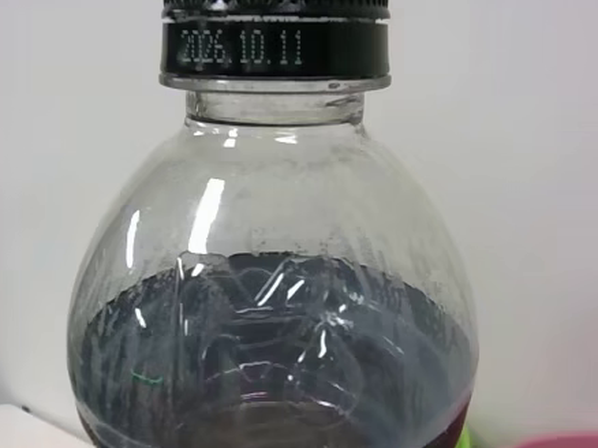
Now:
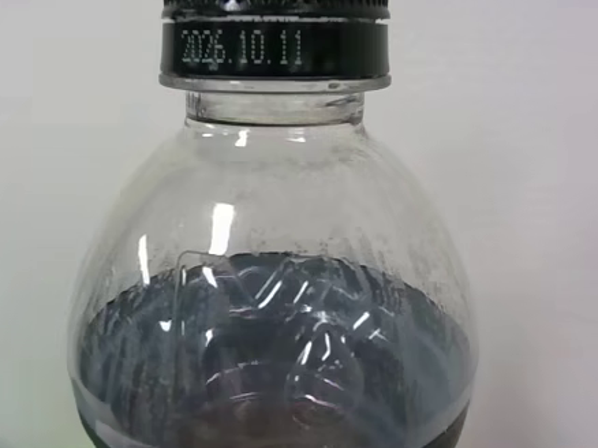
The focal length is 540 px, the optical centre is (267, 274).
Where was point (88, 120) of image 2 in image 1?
[416, 123]
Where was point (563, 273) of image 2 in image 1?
out of view
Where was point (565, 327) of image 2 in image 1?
out of view
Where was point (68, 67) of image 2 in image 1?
[405, 87]
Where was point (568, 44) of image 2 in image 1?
out of view
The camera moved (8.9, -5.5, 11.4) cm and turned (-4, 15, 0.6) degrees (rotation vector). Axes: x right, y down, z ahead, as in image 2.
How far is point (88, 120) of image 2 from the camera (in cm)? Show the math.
Match in image 1: (416, 123)
Lens distortion: small
Corrected for the turn = (416, 123) rotated by (4, -15, -0.6) degrees = (271, 87)
Parallax in x = 271 - 88 = 183 px
Pixels from centre = 271 - 267 = 4 px
Depth = (focal length * move right - pixels from centre * move ahead) / parallax = (540 * 8.9 - 4 * 11.4) / 183 = (4806 - 45.6) / 183 = 4760.4 / 183 = 26.0 cm
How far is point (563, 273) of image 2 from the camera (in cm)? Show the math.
Match in image 1: out of view, so can't triangulate
Estimated depth ~ 24.1 cm
